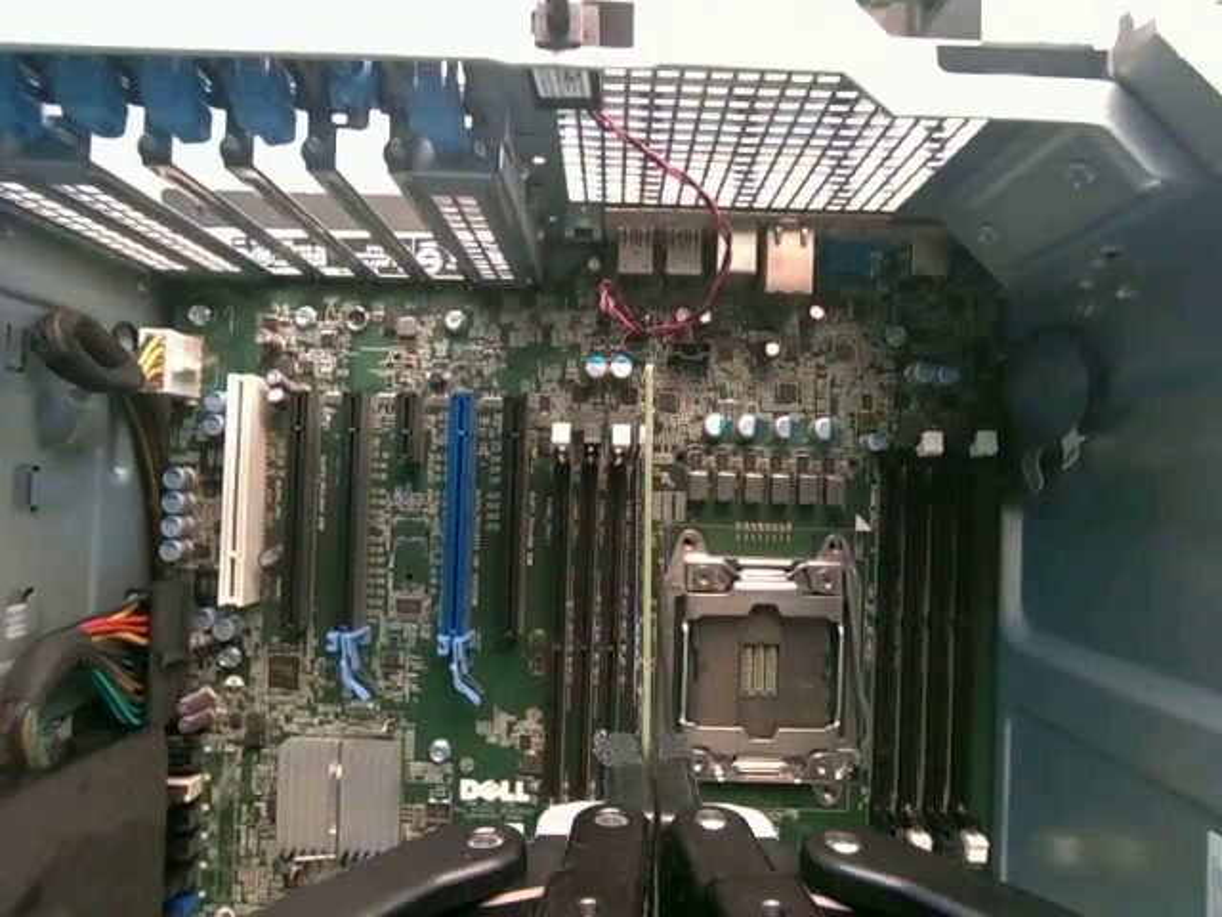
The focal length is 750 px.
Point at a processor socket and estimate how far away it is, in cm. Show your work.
Pixel: (760, 640)
Edges: (761, 558), (761, 780)
Apparent span = 780 - 558 = 222 px
Physical span ≈ 8.4 cm
Depth = focal length · physical span / apparent span = 750 · 8.4 / 222 = 28.4 cm
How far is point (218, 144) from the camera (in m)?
0.185
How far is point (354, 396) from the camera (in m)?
0.283
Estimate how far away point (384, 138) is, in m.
0.184
